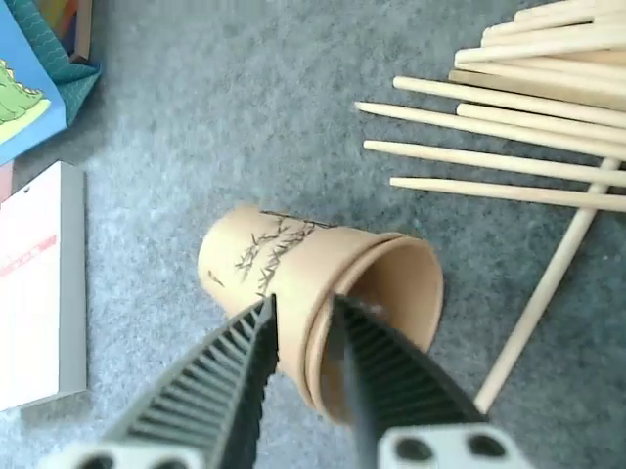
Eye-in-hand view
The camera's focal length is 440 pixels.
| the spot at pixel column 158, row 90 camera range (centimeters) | 34.5 |
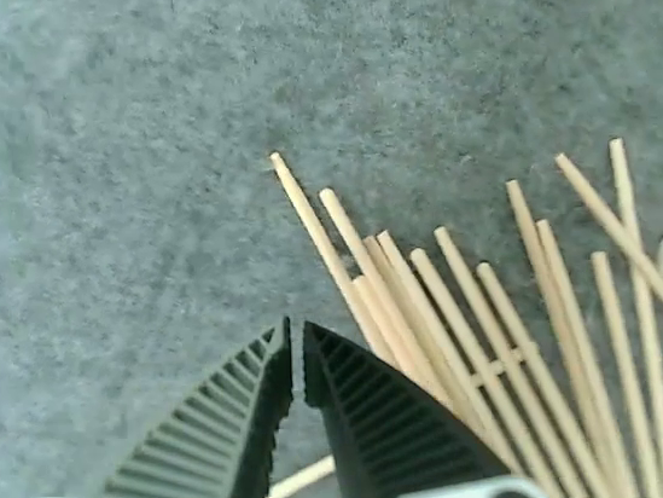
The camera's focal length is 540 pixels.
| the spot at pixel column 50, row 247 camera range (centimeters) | 20.2 |
